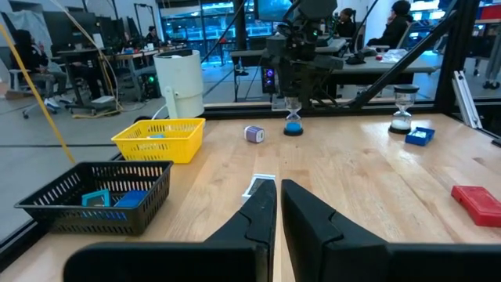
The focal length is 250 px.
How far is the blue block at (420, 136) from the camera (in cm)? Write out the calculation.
True size: about 4.3 cm
Opposite edges: (408, 134), (431, 138)
Apparent size = sqrt((431 - 408)^2 + (138 - 134)^2) = 23 px
Distance from the camera = focal length * true size / apparent size = 250 * 4.3 / 23 = 46.7 cm
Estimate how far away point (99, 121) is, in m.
3.447
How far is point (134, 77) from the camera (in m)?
3.607
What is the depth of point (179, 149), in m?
0.459
